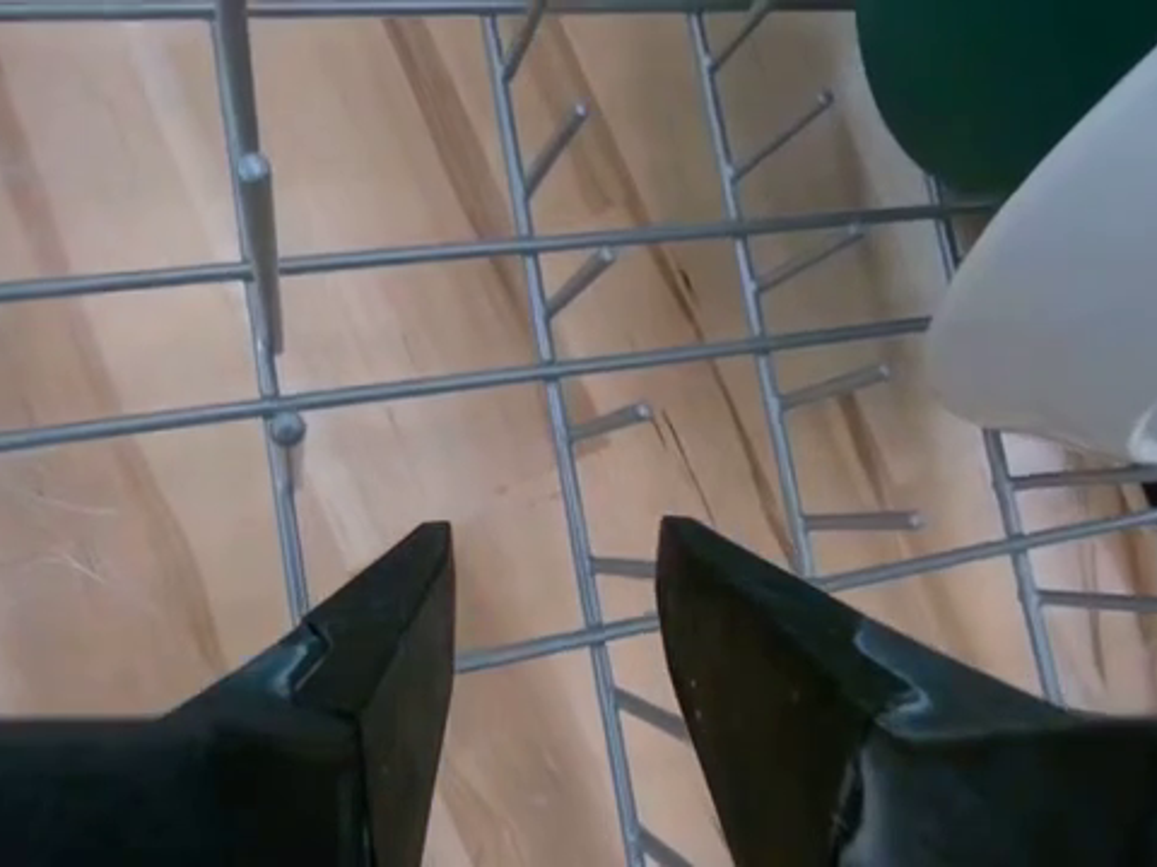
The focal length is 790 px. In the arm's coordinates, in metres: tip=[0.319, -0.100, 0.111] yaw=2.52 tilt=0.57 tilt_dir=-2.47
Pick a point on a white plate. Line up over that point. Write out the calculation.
White plate: at (1097, 321)
Spot straight below the gripper: (455, 575)
Offset right in the picture ≈ 0.091 m
Offset up in the picture ≈ 0.040 m
Picture right, in the arm's axes = (cos(yaw), sin(yaw)) = (cos(2.52), sin(2.52)) = (-0.813, 0.582)
Picture up, in the arm's axes = (-sin(yaw), cos(yaw)) = (-0.582, -0.813)
Move = offset right × picture right + offset up × picture up = 0.091 × (-0.813, 0.582) + 0.040 × (-0.582, -0.813) = (-0.097, 0.020) m
New position = tip + move = (0.319, -0.100) + (-0.097, 0.020) = (0.222, -0.080) m
Length of the move = √((-0.097)² + 0.020²) = 0.099 m
Lined up before moving (within 0.02 m)? 0.099 ≥ 0.02, so no
